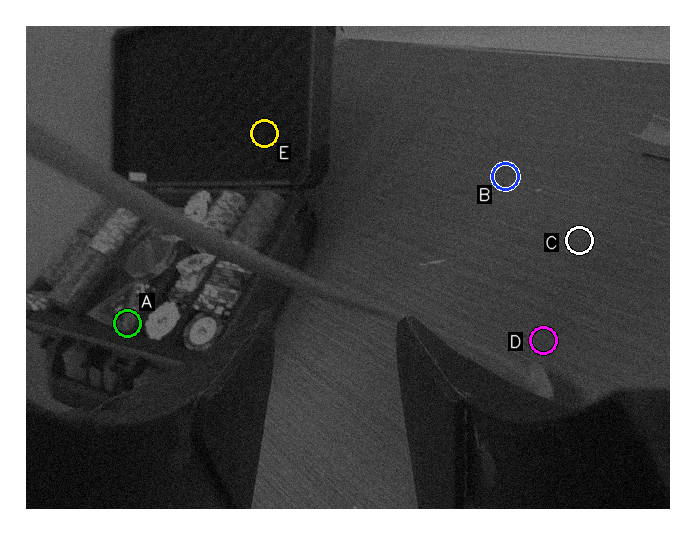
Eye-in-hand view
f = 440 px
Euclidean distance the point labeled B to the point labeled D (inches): 7.3
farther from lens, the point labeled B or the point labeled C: point labeled B
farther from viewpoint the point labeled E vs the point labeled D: point labeled E
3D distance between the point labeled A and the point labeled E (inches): 9.9
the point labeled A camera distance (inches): 16.7
